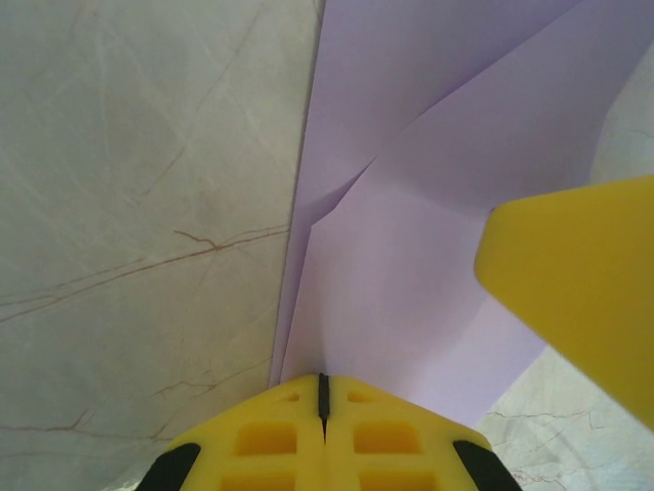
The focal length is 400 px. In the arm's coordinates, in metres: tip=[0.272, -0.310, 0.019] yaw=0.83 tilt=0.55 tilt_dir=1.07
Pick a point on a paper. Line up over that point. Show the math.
Paper: pixel (393, 312)
Spot straight below the gripper: (318, 391)
Error right in the image ≈ 0.021 m
Error up in the image ≈ 0.015 m
Image right, in the arm's axes = (cos(yaw), sin(yaw)) = (cos(0.83), sin(0.83)) = (0.675, 0.738)
Image up, in the arm's axes = (-sin(yaw), cos(yaw)) = (-0.738, 0.675)
Move = error right × image right + error up × image up = 0.021 × (0.675, 0.738) + 0.015 × (-0.738, 0.675) = (0.003, 0.026) m
New position = tip + move = (0.272, -0.310) + (0.003, 0.026) = (0.275, -0.284) m
Distance to move = √(0.003² + 0.026²) = 0.026 m
Lined up to begin with (within 0.02 m)? 0.026 ≥ 0.02, so no
